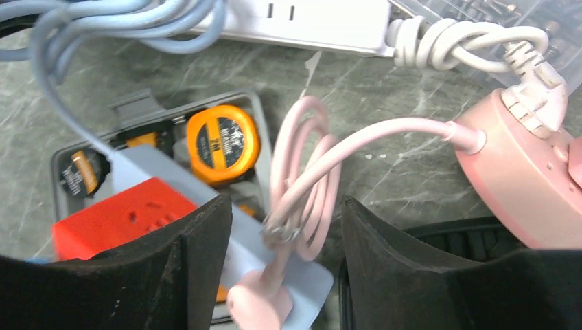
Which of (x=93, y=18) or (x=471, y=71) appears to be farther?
(x=471, y=71)

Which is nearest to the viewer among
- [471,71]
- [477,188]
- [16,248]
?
[477,188]

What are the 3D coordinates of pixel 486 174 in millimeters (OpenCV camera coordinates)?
(91, 5, 141)

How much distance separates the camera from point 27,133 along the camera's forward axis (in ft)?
0.99

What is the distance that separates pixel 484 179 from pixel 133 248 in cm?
14.9

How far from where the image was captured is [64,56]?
191 mm

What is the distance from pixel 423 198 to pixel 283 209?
0.12m

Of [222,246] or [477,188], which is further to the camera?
[477,188]

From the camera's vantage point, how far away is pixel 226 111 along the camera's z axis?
9.06 inches

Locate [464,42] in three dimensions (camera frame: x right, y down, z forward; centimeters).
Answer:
(9.1, -6.6, 16.0)

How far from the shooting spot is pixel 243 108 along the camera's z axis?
0.24 metres

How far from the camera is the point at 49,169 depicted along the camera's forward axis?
29.1 cm

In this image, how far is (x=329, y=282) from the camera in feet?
0.61

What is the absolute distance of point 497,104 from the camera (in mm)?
141

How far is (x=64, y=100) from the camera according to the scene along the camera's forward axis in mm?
297

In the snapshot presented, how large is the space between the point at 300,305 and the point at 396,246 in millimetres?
108

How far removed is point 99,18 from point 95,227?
0.365 feet
